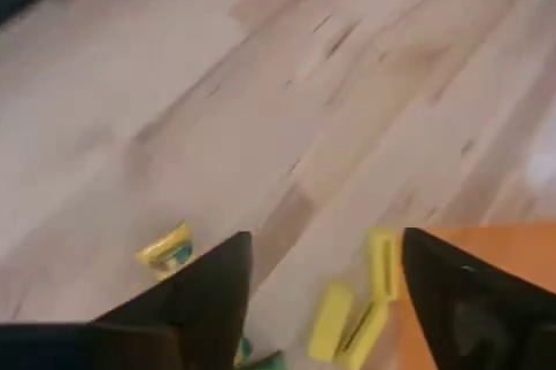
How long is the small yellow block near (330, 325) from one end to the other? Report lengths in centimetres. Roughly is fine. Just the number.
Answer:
6
